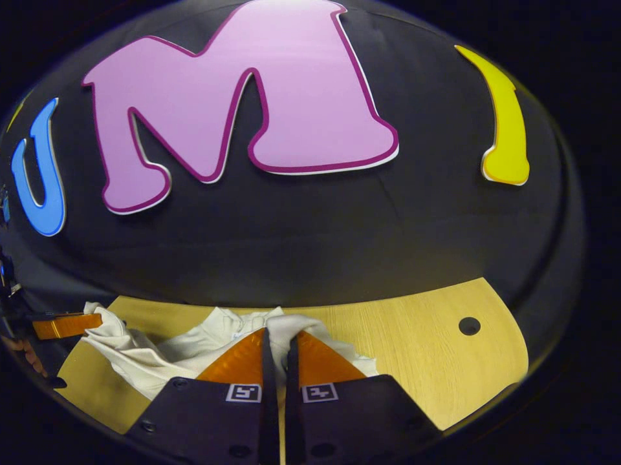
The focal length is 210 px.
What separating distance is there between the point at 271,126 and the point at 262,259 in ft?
0.680

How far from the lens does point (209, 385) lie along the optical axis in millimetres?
50

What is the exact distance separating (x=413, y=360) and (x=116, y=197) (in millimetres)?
546

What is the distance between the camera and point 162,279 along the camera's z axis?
12.91 inches

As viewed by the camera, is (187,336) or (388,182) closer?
(388,182)

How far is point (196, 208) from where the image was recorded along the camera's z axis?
0.221m

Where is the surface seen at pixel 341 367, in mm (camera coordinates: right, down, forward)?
(18, 71, 78)

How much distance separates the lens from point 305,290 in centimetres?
36.9

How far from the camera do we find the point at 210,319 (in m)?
0.382

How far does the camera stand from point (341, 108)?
0.554ft

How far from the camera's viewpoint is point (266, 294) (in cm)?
37.2

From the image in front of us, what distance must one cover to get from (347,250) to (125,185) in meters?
0.319

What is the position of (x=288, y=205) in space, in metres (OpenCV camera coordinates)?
(-0.024, -0.035, 0.238)

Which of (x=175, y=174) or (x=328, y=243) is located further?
(x=328, y=243)

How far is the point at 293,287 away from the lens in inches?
14.07

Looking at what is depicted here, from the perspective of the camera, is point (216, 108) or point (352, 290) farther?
point (352, 290)

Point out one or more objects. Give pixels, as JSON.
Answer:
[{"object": "light wooden table", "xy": [425, 361]}, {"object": "garment", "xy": [160, 358]}]

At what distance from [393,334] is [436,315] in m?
0.115
